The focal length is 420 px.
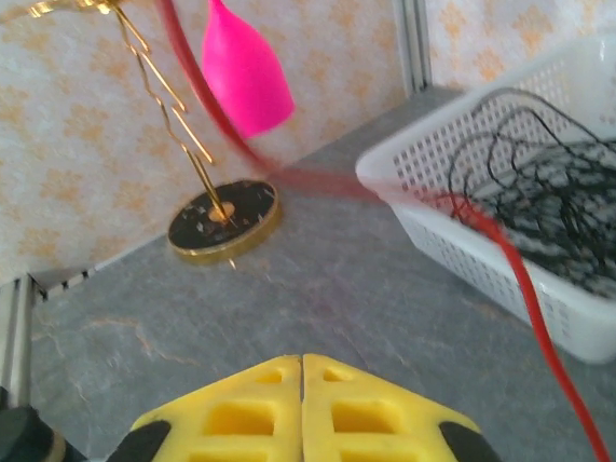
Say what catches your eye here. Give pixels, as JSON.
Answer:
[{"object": "red cable", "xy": [536, 312]}]

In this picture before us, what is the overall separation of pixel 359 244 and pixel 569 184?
0.723 ft

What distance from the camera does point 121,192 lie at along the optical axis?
24.52 inches

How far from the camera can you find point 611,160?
44.0 cm

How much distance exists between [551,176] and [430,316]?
216 mm

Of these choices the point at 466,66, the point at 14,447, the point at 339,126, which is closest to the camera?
the point at 14,447

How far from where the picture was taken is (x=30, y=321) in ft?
1.725

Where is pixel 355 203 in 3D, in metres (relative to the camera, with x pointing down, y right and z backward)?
(-0.034, 0.059, -0.523)

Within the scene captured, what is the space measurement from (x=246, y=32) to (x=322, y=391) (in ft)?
1.235

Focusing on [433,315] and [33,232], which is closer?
[433,315]

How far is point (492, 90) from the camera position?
0.432m

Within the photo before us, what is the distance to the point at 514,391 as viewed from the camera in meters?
0.303

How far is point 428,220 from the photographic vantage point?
12.07 inches

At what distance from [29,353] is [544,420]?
512 millimetres

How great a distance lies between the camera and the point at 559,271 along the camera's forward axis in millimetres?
349

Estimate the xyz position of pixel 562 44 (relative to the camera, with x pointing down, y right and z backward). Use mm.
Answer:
(-207, 284, -462)

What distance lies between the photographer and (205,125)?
0.637 meters

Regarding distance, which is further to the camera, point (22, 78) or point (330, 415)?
point (22, 78)
